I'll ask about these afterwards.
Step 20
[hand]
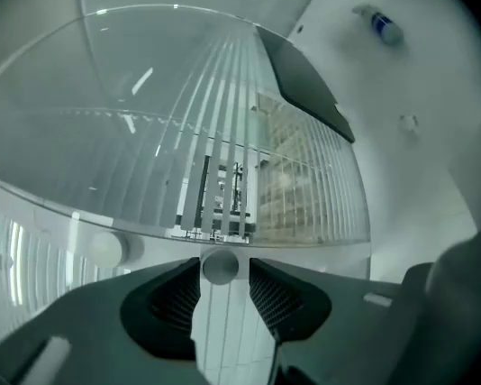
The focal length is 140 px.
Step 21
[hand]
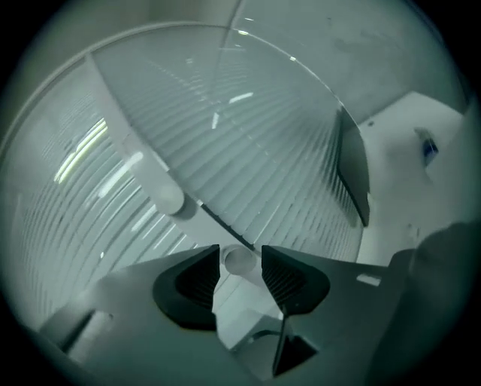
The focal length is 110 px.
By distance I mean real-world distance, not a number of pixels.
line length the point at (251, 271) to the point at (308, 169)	0.231 meters
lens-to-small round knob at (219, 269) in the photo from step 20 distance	0.102 meters
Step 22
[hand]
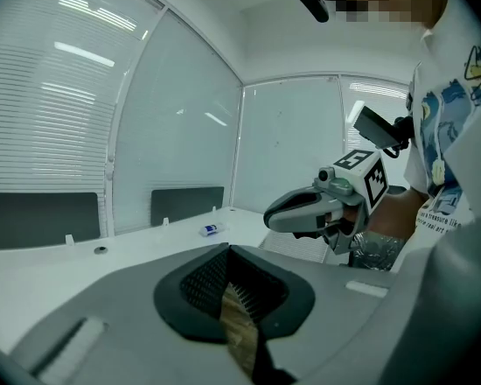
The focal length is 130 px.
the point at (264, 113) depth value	1.318 meters
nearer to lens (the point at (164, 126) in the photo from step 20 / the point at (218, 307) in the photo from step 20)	The point at (218, 307) in the photo from step 20
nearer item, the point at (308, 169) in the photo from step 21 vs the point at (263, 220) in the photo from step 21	The point at (263, 220) in the photo from step 21
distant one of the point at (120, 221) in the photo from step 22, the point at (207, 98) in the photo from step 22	The point at (207, 98) in the photo from step 22
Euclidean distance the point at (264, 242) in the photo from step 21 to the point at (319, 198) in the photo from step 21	0.165 meters
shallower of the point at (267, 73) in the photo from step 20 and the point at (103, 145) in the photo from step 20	The point at (103, 145) in the photo from step 20
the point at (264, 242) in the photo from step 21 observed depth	0.156 meters
